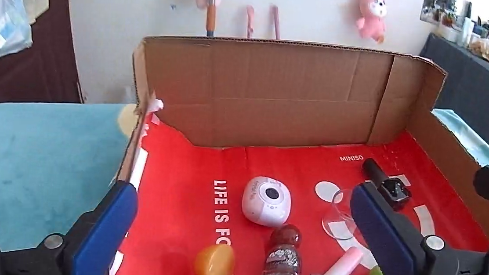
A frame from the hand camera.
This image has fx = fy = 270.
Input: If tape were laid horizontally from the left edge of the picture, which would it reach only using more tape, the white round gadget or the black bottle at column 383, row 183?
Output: the black bottle
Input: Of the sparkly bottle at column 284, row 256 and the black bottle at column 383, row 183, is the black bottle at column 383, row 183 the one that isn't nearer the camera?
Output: yes
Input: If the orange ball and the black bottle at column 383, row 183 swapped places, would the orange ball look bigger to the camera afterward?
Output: no
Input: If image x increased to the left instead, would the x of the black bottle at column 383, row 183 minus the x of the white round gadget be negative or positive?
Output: negative
